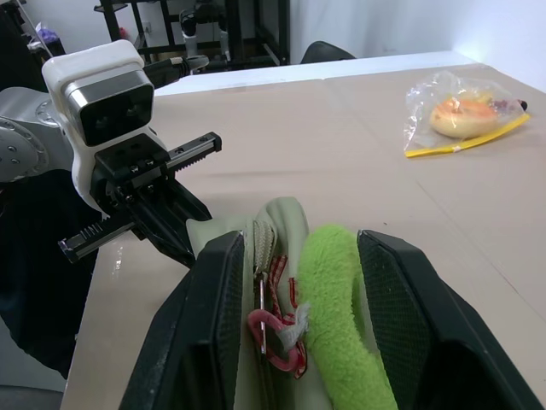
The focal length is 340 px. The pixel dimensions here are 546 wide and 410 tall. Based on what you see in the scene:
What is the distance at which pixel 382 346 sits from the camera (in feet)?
0.27

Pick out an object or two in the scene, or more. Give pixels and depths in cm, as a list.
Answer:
- bright lime-green fuzzy plush keychain (336, 330): 11.4 cm

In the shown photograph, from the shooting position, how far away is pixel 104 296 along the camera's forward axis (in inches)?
12.09

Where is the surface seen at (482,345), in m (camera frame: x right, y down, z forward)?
(0.038, 0.025, 0.059)

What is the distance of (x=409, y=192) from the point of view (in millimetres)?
404

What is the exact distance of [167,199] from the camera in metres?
0.20

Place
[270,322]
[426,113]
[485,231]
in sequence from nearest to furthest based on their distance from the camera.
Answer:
[270,322] < [485,231] < [426,113]

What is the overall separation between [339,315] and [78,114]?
0.15 metres

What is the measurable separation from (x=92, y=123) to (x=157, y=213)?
5.8 centimetres

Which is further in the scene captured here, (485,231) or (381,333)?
(485,231)

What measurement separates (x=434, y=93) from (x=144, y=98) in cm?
45.8

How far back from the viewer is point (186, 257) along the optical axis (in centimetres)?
17.9

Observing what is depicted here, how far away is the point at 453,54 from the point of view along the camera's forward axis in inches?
32.48

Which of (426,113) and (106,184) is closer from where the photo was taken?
(106,184)

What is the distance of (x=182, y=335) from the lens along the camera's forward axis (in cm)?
6.0

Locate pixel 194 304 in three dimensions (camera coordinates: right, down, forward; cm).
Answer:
(-1.5, 1.9, 6.6)

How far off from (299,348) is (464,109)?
0.49 m

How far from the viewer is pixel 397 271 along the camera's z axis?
7.3cm
